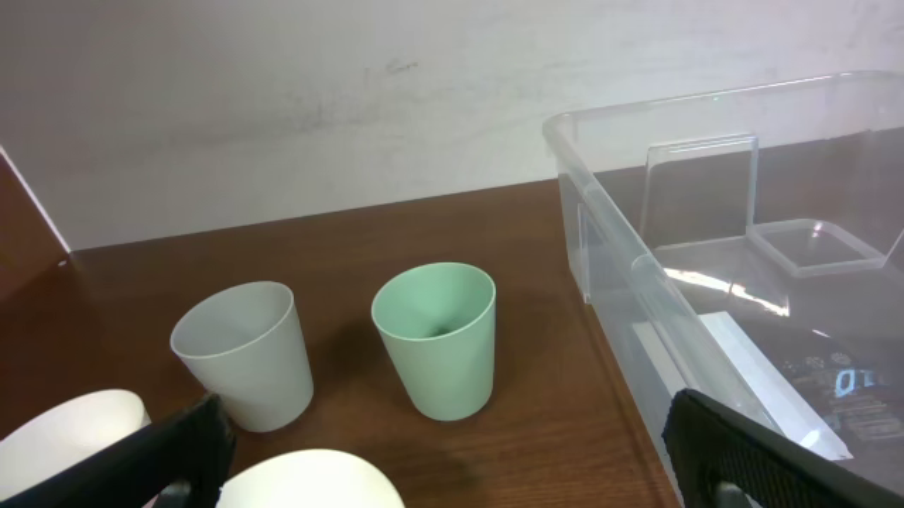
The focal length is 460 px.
Input: I need the approach-axis distance from the fingertips to the green cup @ (434, 304). Answer in cm. Just the number.
Output: 21
Input: What's the left-right separation from the fingertips to the container @ (732, 185)? Answer in cm. Just the number. Count right as positive.
Output: +25
Input: Ignoring left-right and up-down, how far ahead of the fingers along the gripper's pointing direction is the white bowl @ (312, 479)? Answer in cm. Just the number.
Output: 9
